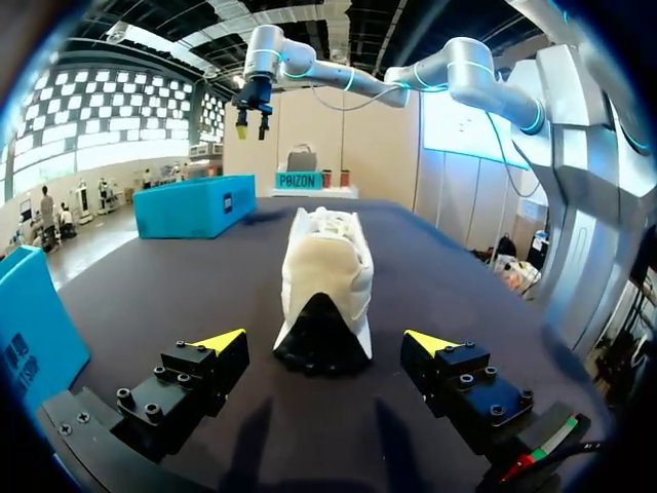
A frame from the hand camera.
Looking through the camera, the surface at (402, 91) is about sixty centimetres away.
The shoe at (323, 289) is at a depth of fifteen centimetres.
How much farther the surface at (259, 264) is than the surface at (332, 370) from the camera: twenty-one centimetres.
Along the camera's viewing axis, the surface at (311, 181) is one hundred eighty-one centimetres out.
